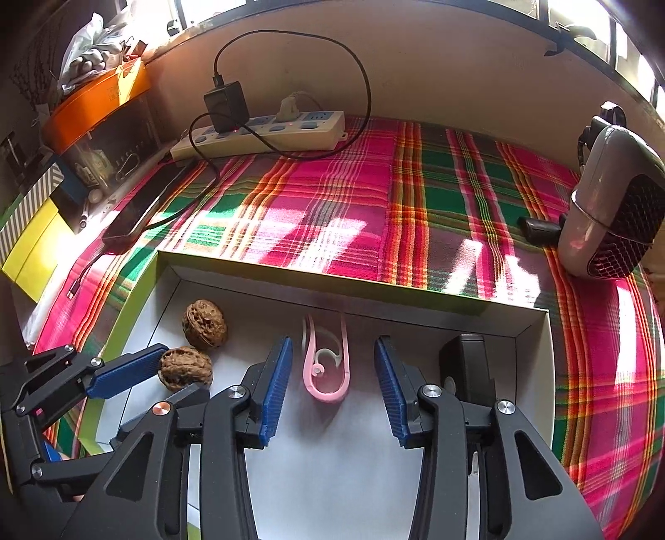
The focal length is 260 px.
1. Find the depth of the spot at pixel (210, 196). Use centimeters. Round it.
24cm.
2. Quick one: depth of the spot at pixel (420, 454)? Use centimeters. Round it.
10cm.
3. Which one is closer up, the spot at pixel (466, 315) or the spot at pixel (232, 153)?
The spot at pixel (466, 315).
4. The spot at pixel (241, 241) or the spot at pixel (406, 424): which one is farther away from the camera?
The spot at pixel (241, 241).
